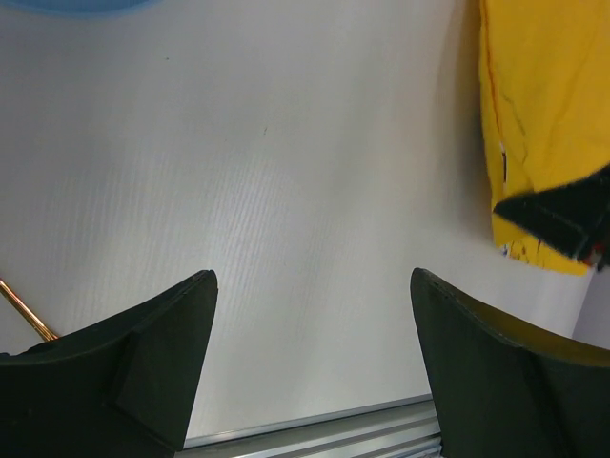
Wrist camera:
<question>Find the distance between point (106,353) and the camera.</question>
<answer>Approximately 0.07 m.</answer>
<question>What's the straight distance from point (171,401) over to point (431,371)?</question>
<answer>Approximately 0.08 m.</answer>
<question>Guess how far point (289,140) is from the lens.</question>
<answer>Approximately 0.31 m.</answer>
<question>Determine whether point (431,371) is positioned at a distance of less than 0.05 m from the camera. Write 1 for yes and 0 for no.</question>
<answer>0</answer>
